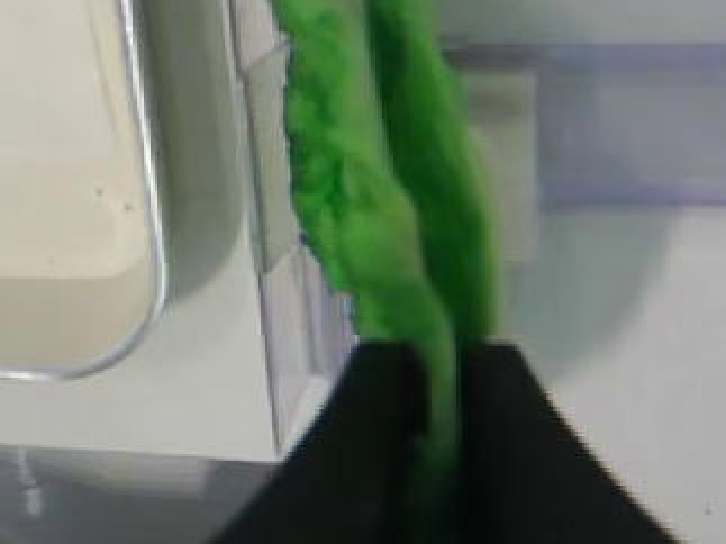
- Between the surface at (398, 320) and the surface at (259, 1), what's closest to the camera?
- the surface at (398, 320)
- Tell me how far it is between the surface at (398, 320) and the surface at (711, 77). Give it in centimetres.
- 11.9 cm
- How much farther than the surface at (473, 495) is the surface at (102, 75) from the camera, in centimetres?
- 12.9 cm
